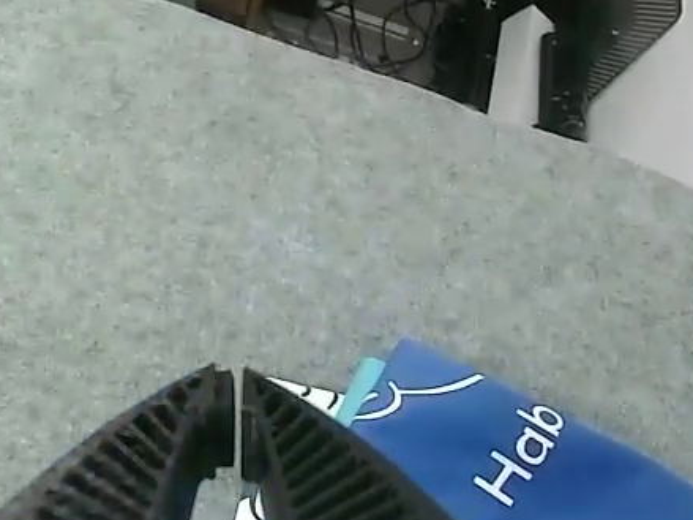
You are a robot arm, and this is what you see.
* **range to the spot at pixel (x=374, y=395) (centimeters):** 31.5
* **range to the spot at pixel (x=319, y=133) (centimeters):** 40.3
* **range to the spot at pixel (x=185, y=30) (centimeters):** 40.6
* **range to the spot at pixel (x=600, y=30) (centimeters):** 109.8
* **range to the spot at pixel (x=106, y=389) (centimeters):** 32.7
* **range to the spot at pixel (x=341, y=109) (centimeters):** 41.2
